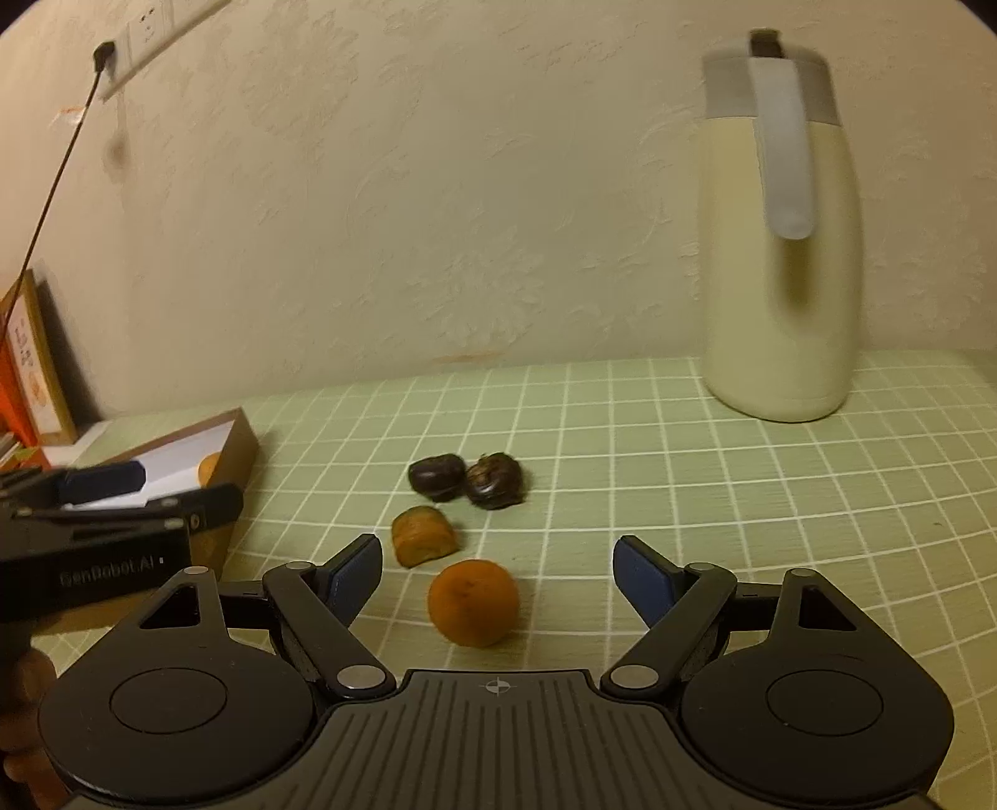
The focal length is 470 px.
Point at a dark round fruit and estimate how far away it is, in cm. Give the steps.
Position in the image: (437, 476)
Edge pixels: (410, 484), (465, 473)
Size in pixels = sqrt((465 - 410)^2 + (484 - 473)^2) = 56 px
Real size: about 3.7 cm
Depth = focal length * real size / size in pixels = 470 * 3.7 / 56 = 31.1 cm
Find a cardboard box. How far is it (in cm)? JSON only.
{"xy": [171, 460], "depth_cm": 40.3}
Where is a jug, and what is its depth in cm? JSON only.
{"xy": [780, 217], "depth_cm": 19.1}
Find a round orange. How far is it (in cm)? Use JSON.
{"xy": [472, 600], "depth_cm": 20.2}
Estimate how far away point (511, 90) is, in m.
0.323
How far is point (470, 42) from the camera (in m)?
0.300
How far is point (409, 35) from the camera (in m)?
0.300
